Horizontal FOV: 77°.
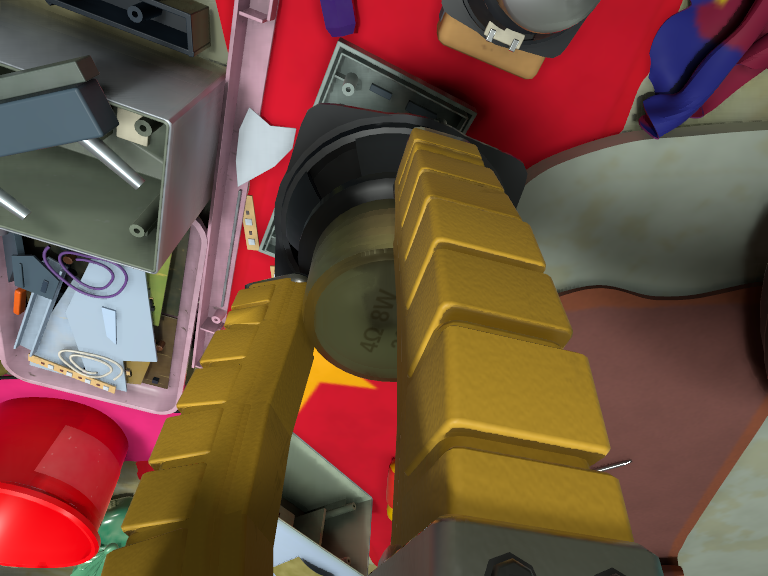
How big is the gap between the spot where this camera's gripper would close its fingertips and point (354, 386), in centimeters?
34.7

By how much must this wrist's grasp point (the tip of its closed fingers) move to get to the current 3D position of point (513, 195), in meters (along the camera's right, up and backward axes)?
(0.039, 0.028, -0.014)

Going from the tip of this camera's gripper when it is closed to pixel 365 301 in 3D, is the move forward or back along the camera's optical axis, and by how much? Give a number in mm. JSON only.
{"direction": "back", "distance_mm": 19}

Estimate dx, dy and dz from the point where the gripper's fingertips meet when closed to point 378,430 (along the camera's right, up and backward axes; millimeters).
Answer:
(-8, -152, -372)

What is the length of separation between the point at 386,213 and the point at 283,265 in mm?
61

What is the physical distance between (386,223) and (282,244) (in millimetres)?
58

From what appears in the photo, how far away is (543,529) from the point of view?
0.040 meters

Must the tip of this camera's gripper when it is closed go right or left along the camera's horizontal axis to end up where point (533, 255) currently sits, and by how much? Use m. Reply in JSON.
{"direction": "right", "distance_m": 0.019}

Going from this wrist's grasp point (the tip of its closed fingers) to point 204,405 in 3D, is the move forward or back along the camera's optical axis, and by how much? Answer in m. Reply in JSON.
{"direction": "back", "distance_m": 0.033}

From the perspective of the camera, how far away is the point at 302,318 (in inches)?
5.15

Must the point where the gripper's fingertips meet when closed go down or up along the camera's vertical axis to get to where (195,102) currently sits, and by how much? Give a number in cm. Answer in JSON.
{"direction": "up", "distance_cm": 9.2}

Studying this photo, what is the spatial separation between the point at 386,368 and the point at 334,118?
73 millimetres

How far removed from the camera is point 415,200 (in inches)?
3.37

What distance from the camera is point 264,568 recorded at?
8.6 cm

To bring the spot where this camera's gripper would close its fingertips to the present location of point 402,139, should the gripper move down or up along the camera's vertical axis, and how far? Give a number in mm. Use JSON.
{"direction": "up", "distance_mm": 41}

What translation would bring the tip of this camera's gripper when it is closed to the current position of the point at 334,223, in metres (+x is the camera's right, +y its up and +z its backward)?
(-0.016, 0.016, 0.008)

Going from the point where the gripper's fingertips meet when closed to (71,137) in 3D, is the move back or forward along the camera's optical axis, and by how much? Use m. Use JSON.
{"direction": "forward", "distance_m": 0.068}

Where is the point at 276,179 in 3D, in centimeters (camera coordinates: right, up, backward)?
(-7.6, 7.7, -34.4)

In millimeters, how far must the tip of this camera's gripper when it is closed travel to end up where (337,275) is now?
28

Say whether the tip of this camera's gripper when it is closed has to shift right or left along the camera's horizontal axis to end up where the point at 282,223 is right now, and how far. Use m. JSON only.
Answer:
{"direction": "left", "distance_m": 0.035}
